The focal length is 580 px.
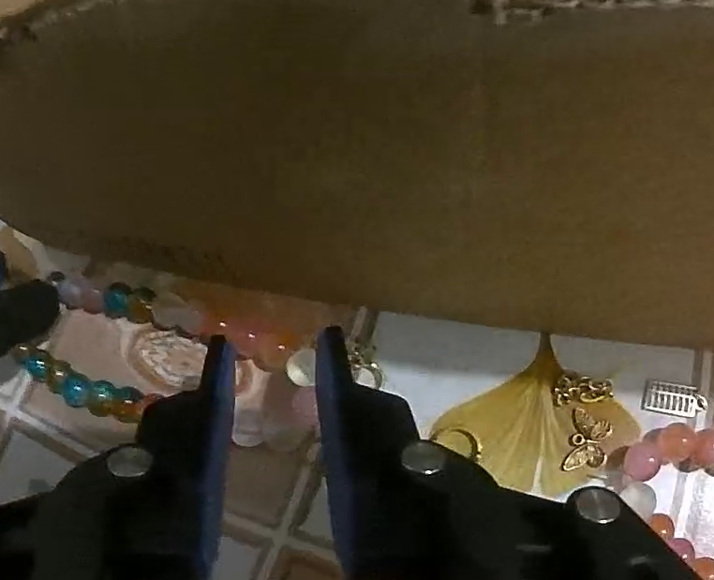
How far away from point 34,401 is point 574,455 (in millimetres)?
158

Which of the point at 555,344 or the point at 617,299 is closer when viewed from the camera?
the point at 617,299

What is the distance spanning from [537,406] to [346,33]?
0.351 ft

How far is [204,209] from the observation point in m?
0.121

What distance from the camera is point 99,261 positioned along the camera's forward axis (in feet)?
0.587

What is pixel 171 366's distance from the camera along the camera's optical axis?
161 mm

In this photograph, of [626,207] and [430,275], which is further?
[430,275]

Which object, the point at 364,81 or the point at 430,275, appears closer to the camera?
the point at 364,81

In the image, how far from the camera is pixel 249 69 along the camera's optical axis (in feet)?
0.245

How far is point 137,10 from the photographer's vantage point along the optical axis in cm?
6.6

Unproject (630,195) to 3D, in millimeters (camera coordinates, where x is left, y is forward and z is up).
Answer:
(-45, 85, 14)

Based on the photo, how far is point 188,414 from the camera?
3.65 inches

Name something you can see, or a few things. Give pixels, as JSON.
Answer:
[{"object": "multicoloured bead bracelet", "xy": [126, 304]}]

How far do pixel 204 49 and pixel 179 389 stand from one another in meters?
0.109

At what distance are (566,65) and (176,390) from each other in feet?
0.438

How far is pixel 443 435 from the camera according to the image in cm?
14.1

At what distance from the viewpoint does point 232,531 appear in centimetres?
13.8

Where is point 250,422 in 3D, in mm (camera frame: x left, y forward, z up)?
(28, 150, -36)
